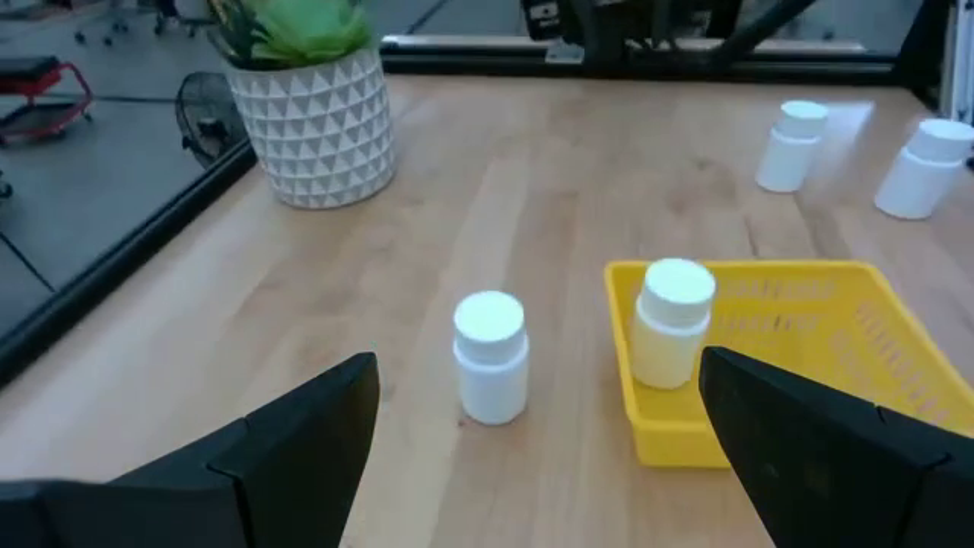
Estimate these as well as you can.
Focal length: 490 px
1. Tell me: the yellow basket at pixel (x=813, y=314) or the round white cap at pixel (x=677, y=283), which is nearer the camera?
round white cap
2. width check, the round white cap at pixel (x=677, y=283) vs 7cm: is it wider
No
